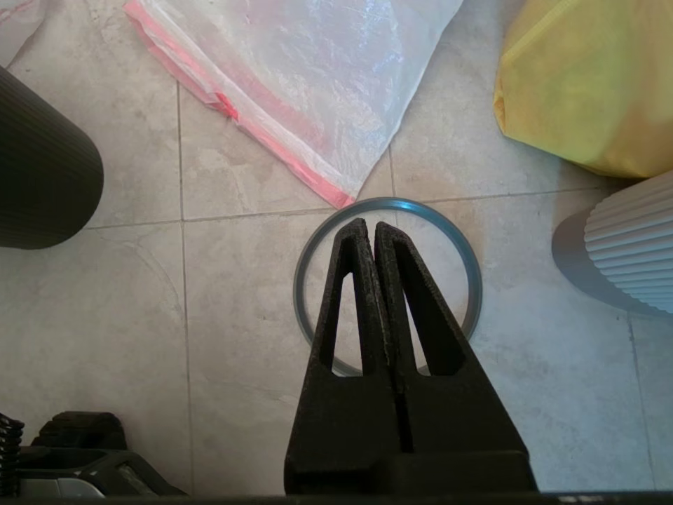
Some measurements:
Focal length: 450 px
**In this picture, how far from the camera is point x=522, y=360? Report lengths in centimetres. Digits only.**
61.1

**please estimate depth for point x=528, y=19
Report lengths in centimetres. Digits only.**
53.9

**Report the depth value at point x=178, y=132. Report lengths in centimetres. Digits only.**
65.2

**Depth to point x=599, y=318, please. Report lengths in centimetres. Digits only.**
61.5

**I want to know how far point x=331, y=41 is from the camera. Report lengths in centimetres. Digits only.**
61.2

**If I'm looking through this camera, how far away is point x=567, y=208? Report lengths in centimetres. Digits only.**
62.4

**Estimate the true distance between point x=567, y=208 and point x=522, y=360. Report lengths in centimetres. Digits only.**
22.2

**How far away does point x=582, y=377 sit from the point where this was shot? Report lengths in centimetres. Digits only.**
60.8

